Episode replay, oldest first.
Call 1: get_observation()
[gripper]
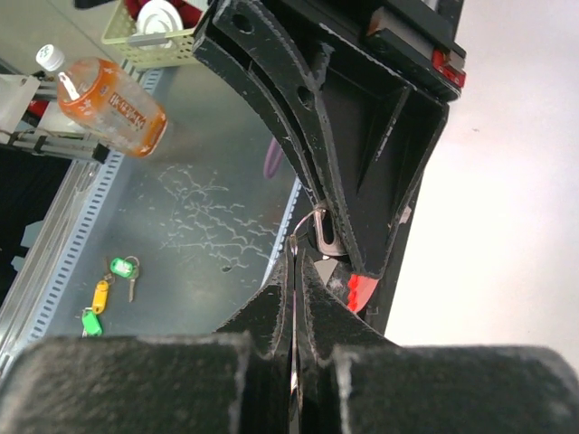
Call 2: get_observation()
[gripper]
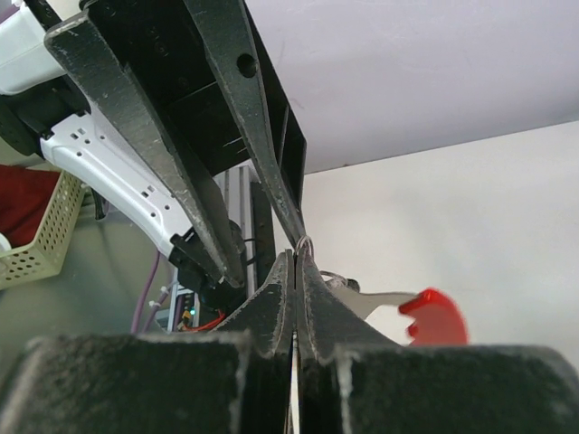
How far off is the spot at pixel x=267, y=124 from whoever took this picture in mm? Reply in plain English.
Estimated at 161 mm.

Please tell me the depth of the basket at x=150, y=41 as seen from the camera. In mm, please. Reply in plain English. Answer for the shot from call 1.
Depth: 638 mm.

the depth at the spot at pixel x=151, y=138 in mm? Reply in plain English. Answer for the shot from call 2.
160 mm.

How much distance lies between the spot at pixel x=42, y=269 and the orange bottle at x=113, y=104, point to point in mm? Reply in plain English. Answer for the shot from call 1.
Somewhere around 313 mm.

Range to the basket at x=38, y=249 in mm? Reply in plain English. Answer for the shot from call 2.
Estimated at 625 mm.

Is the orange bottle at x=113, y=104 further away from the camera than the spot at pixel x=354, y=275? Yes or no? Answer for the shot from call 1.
Yes.

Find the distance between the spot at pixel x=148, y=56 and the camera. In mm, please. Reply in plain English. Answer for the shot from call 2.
Somewhere near 163 mm.

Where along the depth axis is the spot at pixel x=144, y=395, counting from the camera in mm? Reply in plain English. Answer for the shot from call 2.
It's about 31 mm away.

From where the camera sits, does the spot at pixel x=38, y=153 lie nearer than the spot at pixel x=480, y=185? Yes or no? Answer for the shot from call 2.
Yes.

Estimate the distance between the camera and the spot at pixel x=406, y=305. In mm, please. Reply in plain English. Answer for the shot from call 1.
Roughly 436 mm from the viewpoint.

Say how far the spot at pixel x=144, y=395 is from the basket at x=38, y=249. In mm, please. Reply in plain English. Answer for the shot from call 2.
Around 710 mm.

